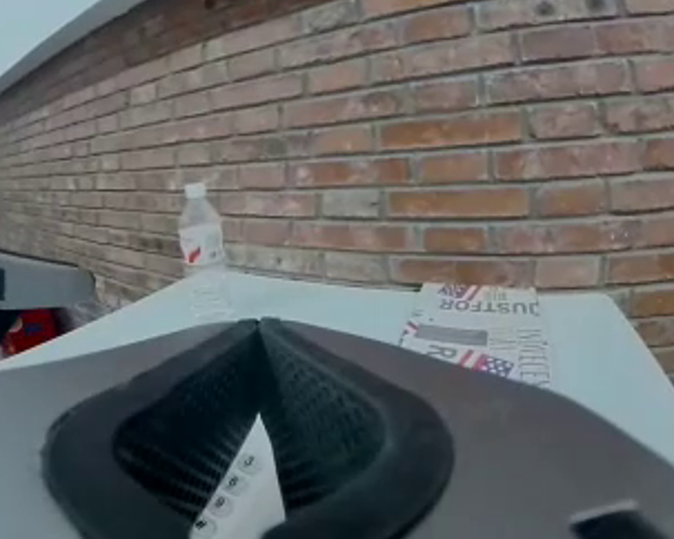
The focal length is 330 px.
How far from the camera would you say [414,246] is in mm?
607

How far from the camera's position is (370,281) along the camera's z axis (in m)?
0.661

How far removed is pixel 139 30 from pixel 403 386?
0.994 m

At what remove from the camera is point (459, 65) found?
1.549 ft

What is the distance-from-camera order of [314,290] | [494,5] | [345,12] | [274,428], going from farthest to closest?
1. [314,290]
2. [345,12]
3. [494,5]
4. [274,428]

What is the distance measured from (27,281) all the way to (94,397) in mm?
162

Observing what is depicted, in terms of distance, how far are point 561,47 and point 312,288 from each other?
59.8 centimetres

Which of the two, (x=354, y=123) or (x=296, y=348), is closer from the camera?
(x=296, y=348)

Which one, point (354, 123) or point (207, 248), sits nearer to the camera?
point (207, 248)

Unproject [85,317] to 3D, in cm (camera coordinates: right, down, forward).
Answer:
(-97.4, 25.6, 115.8)

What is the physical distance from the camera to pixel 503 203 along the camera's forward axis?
53.4 centimetres

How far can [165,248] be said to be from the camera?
2.745ft

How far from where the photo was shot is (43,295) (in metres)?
0.168

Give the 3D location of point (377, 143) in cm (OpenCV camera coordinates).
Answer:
(7.5, -21.2, 56.2)

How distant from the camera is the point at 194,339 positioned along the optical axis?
10.0 centimetres

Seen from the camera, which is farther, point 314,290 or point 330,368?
point 314,290

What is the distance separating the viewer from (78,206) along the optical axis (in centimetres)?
95.4

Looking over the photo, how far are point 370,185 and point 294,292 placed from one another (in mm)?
248

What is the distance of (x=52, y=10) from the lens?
1.782 feet

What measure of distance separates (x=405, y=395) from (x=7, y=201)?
2.119 metres

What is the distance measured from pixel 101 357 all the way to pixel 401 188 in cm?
55.2

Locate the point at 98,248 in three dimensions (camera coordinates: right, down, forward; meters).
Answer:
(-0.791, -0.026, 0.972)

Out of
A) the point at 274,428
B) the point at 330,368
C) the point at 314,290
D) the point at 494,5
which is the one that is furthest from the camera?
the point at 314,290
